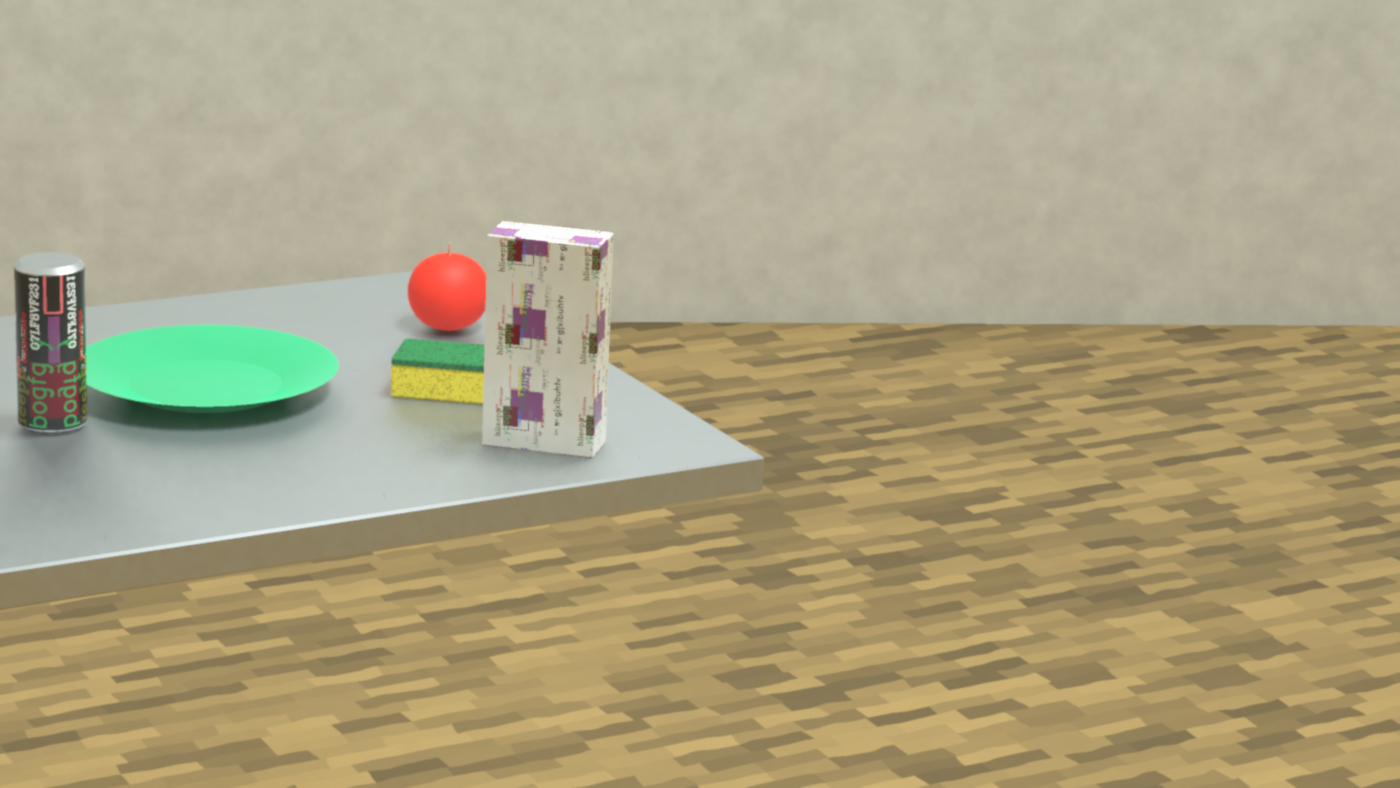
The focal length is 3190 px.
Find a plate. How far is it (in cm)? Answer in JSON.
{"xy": [207, 367], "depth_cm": 262.6}
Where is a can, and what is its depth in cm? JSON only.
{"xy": [50, 343], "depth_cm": 243.7}
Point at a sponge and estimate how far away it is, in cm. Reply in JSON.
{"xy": [438, 371], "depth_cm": 257.5}
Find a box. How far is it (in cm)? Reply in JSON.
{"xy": [547, 339], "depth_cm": 244.8}
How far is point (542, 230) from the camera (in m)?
2.450
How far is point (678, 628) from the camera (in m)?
4.029
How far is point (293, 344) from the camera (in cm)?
265.4
